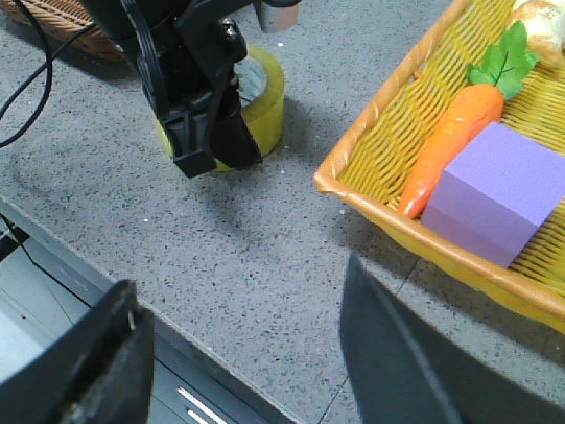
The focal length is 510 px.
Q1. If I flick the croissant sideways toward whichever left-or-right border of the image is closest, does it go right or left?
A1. right

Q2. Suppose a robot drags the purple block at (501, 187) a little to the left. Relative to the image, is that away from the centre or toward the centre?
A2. toward the centre

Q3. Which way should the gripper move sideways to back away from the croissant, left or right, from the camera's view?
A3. left

